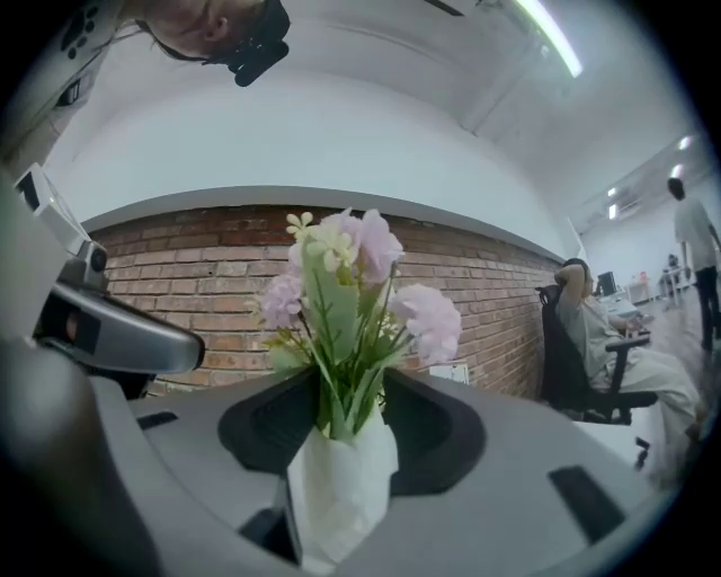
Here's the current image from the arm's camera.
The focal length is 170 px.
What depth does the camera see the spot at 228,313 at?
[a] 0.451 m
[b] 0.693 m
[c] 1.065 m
a
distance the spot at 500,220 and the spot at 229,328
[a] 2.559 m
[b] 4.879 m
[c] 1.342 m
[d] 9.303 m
c
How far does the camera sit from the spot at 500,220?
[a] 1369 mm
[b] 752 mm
b
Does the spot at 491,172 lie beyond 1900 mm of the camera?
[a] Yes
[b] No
b
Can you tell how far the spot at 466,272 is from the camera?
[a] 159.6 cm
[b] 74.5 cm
b
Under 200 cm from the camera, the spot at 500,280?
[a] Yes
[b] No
a
